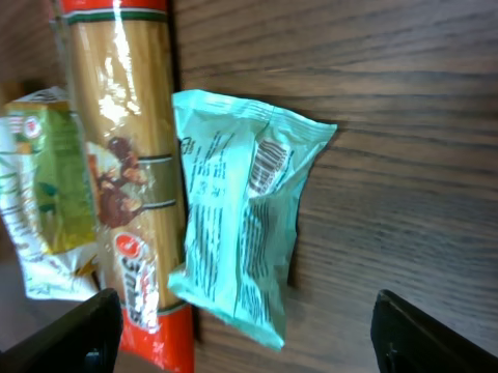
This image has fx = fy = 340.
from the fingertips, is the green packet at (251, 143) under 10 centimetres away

yes

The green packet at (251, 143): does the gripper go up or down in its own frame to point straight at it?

up

